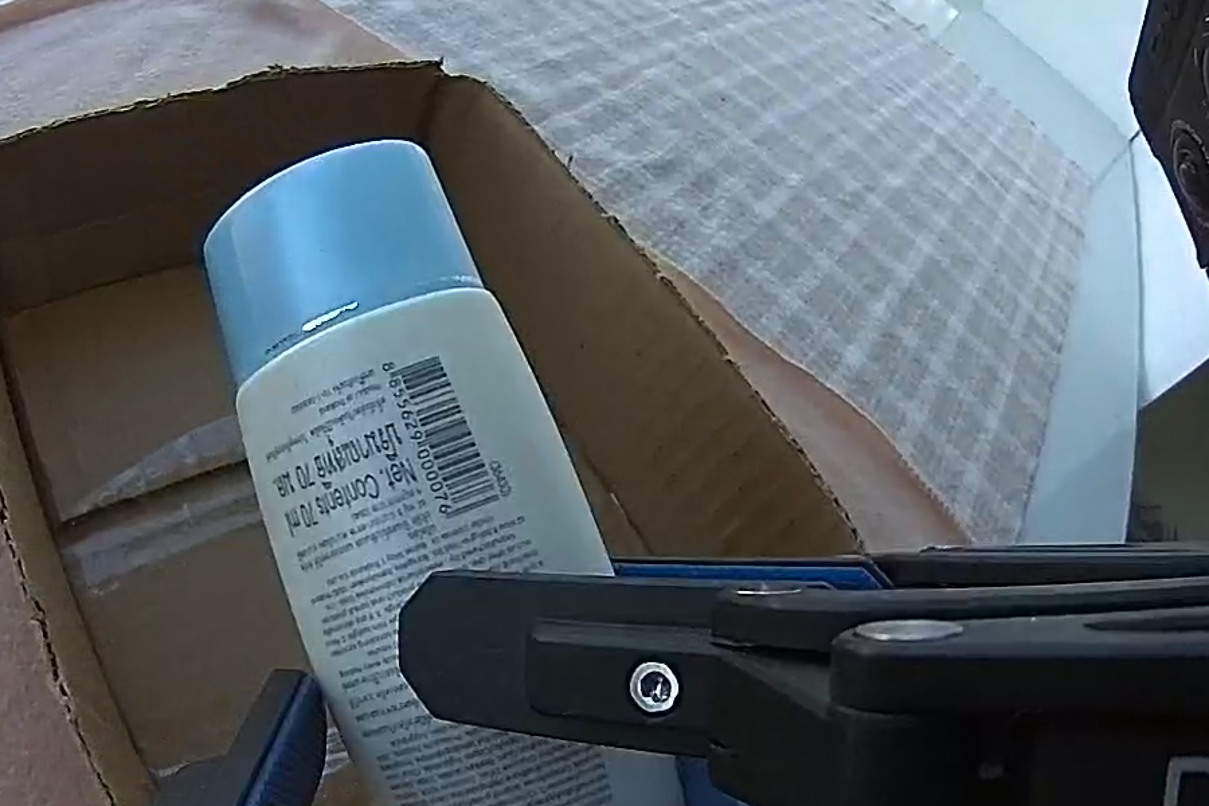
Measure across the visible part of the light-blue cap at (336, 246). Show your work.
Physical size ≈ 4.0 cm
Edges: (213, 300), (445, 200)
Apparent size = √((445 − 213)² + (300 − 200)²) = 253 px
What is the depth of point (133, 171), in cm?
21.3
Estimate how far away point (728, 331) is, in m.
0.32
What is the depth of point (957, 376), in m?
0.36
